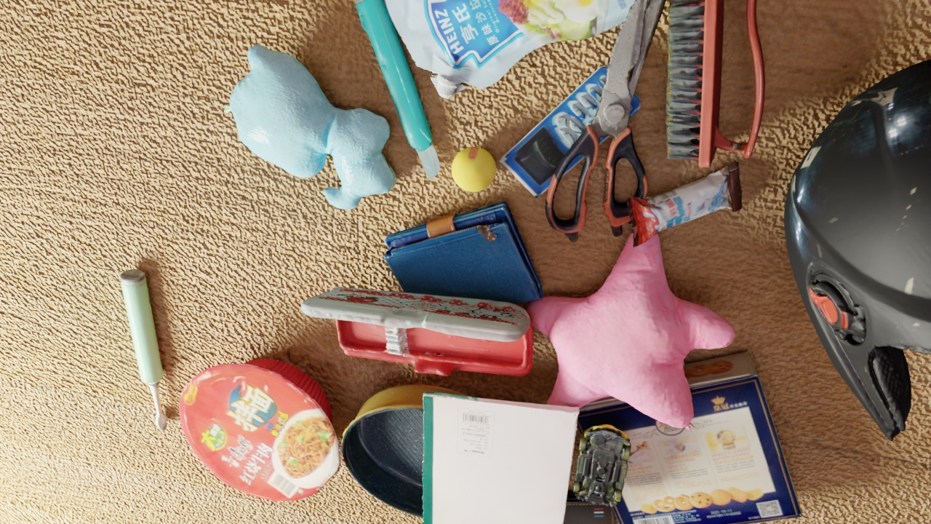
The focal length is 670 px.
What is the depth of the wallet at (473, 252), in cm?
64.6
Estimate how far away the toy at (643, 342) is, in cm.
61.9
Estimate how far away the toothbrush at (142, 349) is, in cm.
79.6
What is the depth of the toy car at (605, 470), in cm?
65.7
